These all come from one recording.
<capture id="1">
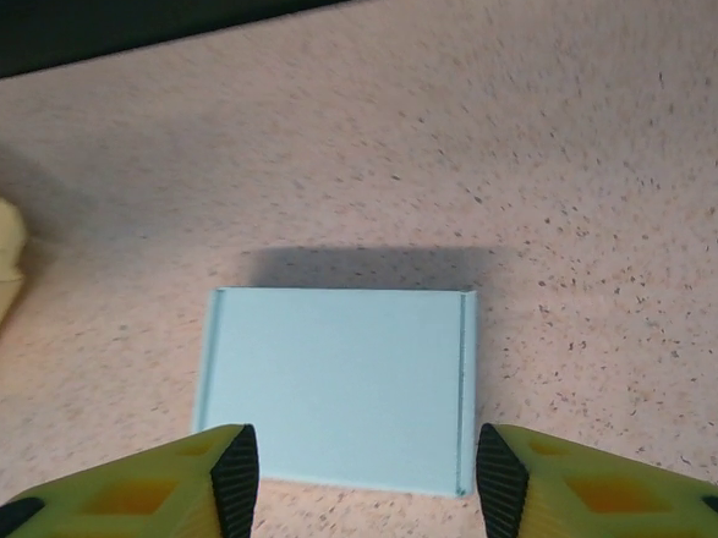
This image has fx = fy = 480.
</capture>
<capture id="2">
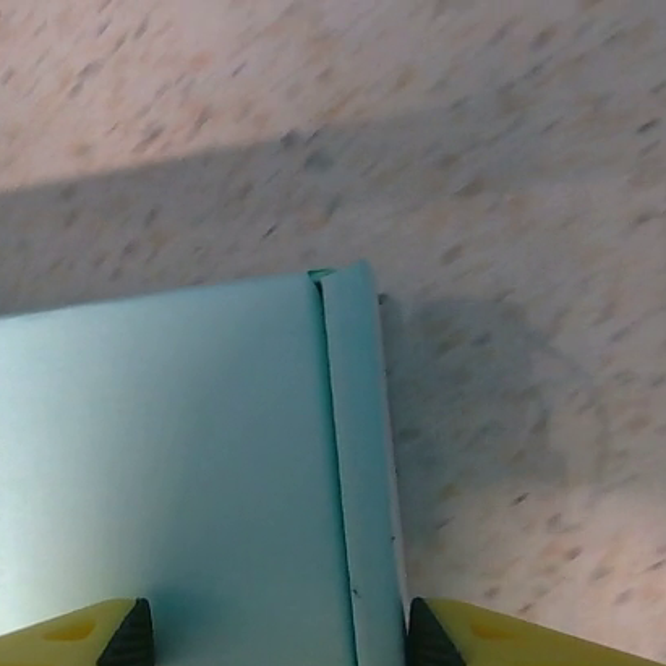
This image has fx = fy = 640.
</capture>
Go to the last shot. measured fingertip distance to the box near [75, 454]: 41 millimetres
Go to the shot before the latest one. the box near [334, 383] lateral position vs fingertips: Left by 16 millimetres
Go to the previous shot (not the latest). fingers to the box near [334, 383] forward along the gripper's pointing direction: 133 millimetres
